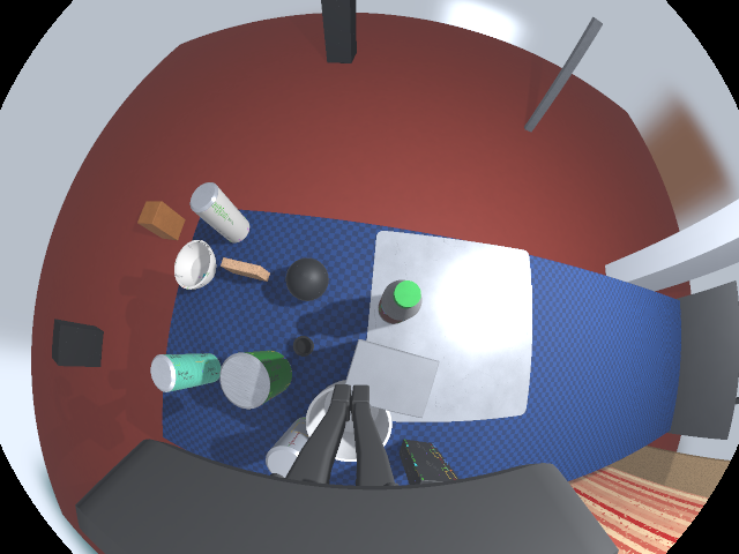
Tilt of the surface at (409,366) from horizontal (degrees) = 0 degrees
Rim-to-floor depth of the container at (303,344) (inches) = 0.5in
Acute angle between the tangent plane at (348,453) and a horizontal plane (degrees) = 87 degrees
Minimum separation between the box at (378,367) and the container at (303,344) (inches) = 2.6in
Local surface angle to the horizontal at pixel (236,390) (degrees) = 0 degrees
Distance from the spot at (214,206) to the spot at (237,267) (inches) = 4.2in
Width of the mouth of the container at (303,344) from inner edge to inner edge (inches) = 1.0in
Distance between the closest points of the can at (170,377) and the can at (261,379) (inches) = 2.4in
